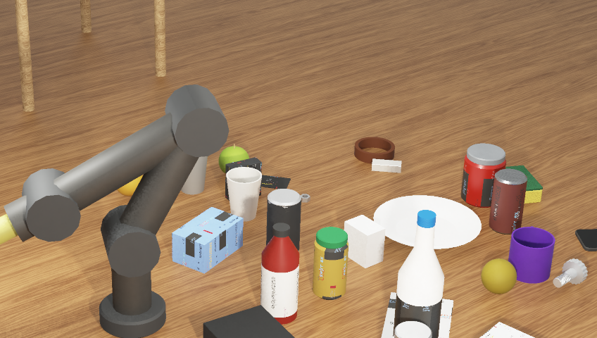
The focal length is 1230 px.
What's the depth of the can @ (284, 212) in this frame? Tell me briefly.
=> It's roughly 2.36 metres from the lens.
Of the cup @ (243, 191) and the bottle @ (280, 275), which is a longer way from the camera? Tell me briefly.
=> My answer is the cup.
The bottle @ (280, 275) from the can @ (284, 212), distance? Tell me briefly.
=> They're about 0.23 metres apart.
